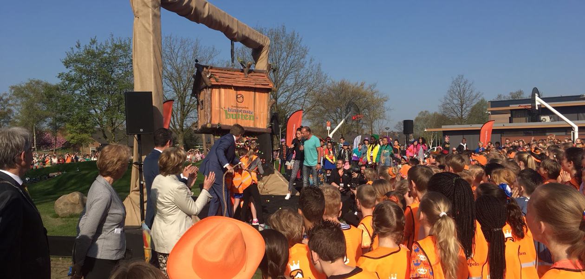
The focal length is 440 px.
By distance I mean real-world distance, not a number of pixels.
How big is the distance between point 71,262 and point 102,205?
3.40 m

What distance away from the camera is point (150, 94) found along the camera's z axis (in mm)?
7129

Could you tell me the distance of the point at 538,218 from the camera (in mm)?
2396

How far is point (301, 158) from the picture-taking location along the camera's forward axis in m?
11.6

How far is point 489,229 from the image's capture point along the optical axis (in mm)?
3330

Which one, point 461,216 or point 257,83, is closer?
point 461,216

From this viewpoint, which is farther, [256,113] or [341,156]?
[341,156]

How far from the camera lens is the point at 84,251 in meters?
3.26

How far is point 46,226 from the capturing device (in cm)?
882

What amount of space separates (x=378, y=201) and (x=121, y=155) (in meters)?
2.66

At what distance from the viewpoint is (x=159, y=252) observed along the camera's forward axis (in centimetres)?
391

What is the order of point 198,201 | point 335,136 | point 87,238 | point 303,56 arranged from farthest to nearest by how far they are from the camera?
point 335,136 > point 303,56 > point 198,201 > point 87,238

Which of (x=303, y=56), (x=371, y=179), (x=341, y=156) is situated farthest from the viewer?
(x=303, y=56)

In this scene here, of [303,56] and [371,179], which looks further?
[303,56]

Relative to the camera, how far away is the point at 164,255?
3895 mm

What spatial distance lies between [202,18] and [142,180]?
360 centimetres

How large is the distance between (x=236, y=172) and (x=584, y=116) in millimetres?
56071

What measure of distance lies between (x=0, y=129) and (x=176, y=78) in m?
34.4

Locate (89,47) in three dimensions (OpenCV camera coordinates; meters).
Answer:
(-18.30, -8.28, 39.59)

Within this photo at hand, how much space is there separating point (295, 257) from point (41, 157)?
1527 inches

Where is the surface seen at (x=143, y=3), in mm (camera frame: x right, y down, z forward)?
(-2451, -2238, 7199)

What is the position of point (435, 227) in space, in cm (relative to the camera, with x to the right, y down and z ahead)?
(99, 61, 304)

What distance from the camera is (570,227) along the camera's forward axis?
2.27 m
